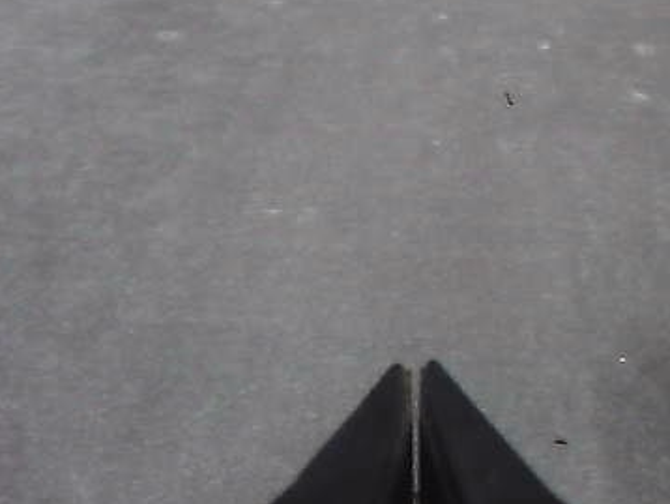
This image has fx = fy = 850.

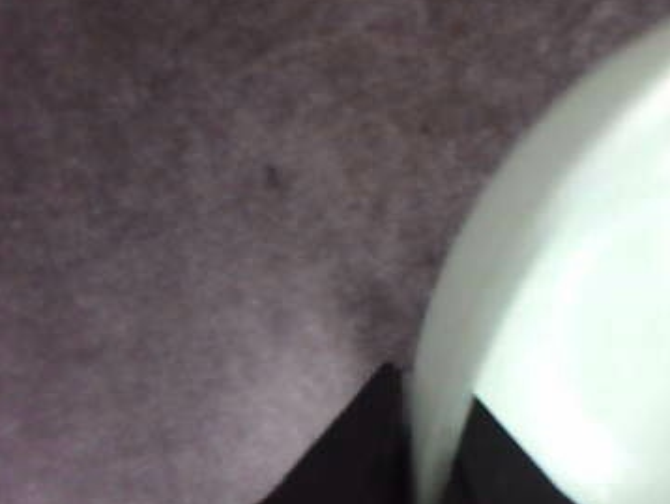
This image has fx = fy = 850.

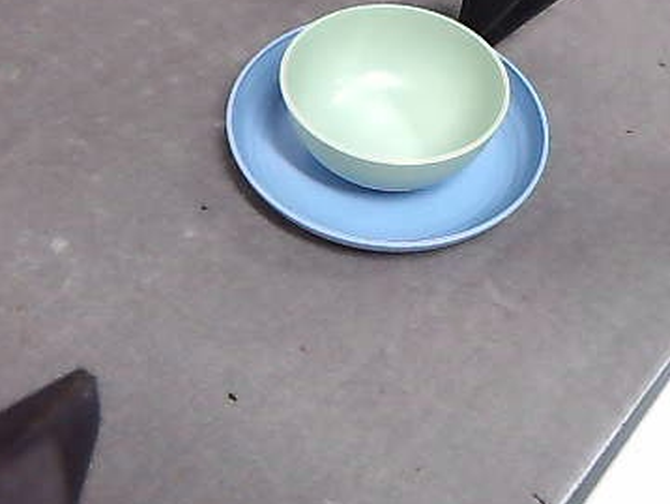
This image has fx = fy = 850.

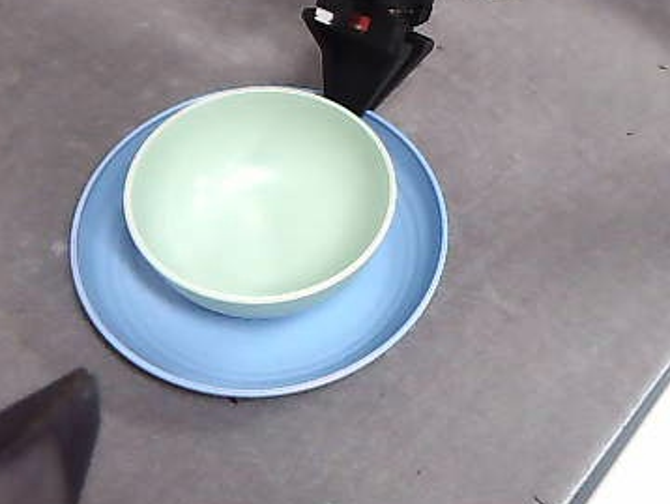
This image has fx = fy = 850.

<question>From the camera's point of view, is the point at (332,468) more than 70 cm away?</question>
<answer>no</answer>
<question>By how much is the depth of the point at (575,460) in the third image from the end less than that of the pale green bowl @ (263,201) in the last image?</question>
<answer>35.5 cm</answer>
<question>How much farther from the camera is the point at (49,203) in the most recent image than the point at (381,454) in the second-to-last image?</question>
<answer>8.4 cm</answer>
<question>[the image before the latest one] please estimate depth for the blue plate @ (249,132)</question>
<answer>52.4 cm</answer>
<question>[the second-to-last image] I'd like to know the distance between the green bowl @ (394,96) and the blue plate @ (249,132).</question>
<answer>9.9 cm</answer>
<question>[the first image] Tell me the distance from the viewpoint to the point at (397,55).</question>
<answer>51.5 cm</answer>
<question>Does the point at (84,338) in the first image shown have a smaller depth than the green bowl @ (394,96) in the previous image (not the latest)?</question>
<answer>yes</answer>
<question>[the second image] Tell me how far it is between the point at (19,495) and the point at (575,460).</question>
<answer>9.4 cm</answer>
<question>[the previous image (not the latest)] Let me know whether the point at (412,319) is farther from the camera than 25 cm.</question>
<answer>yes</answer>
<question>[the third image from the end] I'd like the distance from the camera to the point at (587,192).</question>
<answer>13.7 cm</answer>
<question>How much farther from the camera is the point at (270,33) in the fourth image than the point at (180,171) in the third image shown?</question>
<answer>7.9 cm</answer>
